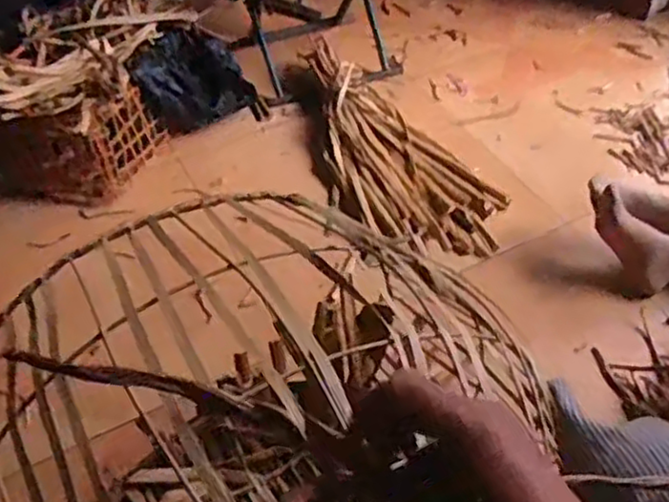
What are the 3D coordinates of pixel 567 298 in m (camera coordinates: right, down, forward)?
(0.403, 0.085, 1.168)

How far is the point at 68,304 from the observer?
0.529 m

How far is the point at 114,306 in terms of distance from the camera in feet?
1.619

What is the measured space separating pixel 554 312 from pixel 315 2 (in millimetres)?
1183

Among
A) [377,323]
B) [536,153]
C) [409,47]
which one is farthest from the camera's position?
[409,47]

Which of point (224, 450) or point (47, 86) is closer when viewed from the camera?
point (224, 450)

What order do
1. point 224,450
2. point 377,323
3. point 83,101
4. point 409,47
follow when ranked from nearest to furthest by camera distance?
point 224,450, point 377,323, point 83,101, point 409,47

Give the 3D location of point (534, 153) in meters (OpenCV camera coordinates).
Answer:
(0.420, -0.200, 1.452)

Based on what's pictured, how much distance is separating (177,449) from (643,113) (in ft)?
4.672

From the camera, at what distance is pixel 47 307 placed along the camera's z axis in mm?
544

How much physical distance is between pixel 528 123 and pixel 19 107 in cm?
102.0

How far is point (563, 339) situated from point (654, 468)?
0.653 m

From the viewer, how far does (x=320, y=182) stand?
57.14 inches

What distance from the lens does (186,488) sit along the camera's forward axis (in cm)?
38.9

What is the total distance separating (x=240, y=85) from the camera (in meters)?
1.579

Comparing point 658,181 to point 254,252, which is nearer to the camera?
point 254,252

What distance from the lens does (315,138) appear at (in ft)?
4.886

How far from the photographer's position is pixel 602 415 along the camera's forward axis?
1040mm

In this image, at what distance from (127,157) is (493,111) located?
79.5 centimetres

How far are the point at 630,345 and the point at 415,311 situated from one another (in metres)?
0.749

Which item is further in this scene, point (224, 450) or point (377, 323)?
point (377, 323)

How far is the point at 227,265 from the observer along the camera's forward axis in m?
0.502

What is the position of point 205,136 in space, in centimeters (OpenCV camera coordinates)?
(-28.3, -24.3, 154.2)
